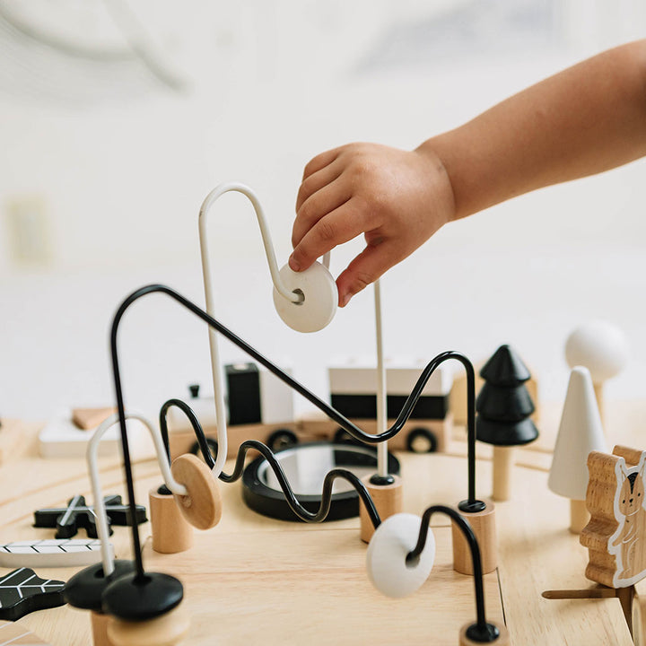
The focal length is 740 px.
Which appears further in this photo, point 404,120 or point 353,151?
point 404,120

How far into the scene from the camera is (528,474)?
621 mm

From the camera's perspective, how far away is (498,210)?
1554 millimetres

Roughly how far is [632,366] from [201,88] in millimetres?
1048

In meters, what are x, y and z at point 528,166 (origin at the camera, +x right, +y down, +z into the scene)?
(0.13, -0.10, 0.45)

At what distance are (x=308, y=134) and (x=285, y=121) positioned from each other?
54mm

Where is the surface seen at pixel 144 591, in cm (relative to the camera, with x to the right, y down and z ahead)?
(-7, 11, 29)

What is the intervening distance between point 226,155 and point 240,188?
4.06 ft

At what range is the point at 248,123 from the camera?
61.2 inches

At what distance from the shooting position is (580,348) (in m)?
0.66

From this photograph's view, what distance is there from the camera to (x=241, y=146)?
5.11 ft

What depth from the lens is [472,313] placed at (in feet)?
5.05

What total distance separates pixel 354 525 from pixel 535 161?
0.27 metres

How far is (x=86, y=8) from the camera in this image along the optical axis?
155 centimetres

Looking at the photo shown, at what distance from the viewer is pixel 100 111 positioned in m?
1.58

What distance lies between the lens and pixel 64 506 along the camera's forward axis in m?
0.58

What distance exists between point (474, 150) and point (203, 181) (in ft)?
3.98

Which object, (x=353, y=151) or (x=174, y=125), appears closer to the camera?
(x=353, y=151)

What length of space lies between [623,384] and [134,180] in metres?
1.10

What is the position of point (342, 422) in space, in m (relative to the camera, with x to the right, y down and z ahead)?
(0.01, 0.05, 0.34)
